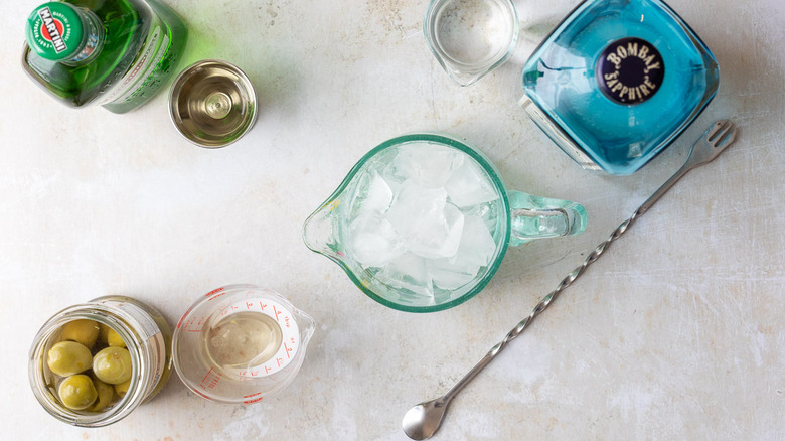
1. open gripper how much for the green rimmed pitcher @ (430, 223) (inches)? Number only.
4.2
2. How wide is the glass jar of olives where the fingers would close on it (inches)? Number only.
2.9
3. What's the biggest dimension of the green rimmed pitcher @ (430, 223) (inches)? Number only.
6.8
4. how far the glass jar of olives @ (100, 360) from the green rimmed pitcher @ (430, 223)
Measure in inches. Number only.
8.6
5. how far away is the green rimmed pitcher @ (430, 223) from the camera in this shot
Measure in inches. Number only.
19.6
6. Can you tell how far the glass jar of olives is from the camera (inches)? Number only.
20.0
